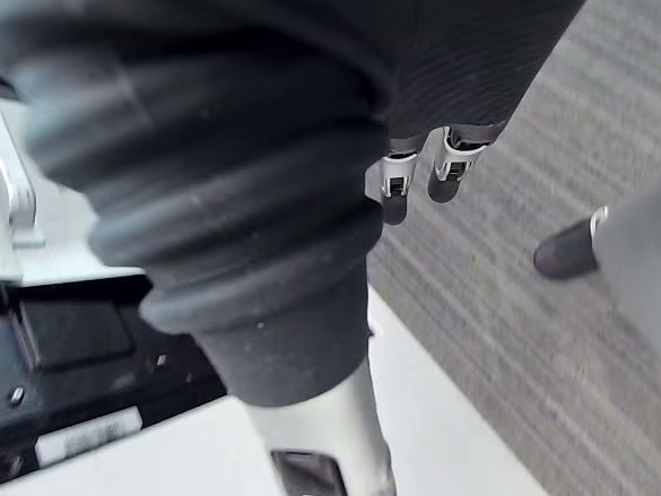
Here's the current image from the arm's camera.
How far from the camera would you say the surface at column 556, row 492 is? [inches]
21.0 in
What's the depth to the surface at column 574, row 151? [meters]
0.537 m
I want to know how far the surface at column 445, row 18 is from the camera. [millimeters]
63 mm
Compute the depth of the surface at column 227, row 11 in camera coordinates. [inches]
1.6 in
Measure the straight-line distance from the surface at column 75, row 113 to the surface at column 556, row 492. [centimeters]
75.4 cm
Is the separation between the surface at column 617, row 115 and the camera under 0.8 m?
yes
